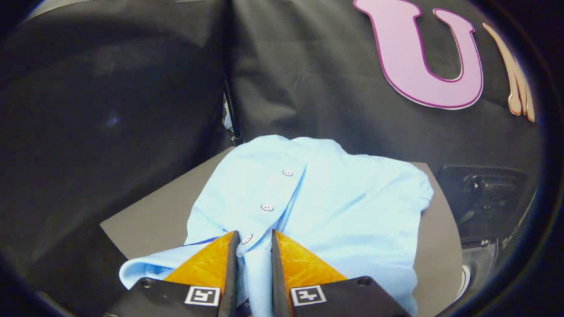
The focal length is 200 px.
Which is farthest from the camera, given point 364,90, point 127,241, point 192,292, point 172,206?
point 364,90

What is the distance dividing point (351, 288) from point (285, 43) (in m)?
0.464

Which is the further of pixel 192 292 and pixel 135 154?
pixel 135 154

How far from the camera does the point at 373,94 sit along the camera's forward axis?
35.6 cm

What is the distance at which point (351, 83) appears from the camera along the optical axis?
0.362m

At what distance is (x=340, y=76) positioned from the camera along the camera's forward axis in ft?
1.195

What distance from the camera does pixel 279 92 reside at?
0.422 metres

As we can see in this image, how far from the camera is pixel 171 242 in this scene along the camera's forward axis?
17.5 cm

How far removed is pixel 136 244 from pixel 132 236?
0.064 feet

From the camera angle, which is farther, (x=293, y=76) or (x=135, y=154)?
(x=293, y=76)

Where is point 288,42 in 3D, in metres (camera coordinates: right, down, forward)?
(0.023, -0.291, 0.359)

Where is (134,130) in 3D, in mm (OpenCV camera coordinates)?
(-220, -50, 232)

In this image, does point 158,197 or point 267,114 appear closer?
point 158,197

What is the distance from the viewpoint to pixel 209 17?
278mm

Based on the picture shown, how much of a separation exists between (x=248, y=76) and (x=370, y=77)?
0.910 feet

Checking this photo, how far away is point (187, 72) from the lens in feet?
0.942

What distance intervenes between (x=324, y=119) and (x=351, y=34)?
0.759ft

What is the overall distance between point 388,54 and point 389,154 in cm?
25.2

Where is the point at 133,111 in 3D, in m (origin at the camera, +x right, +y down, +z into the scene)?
(-0.218, -0.082, 0.222)

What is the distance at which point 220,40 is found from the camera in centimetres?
34.1

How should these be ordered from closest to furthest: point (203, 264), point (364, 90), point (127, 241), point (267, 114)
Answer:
point (203, 264) < point (127, 241) < point (364, 90) < point (267, 114)

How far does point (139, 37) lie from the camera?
0.177m

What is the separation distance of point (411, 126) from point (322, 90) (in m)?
0.217
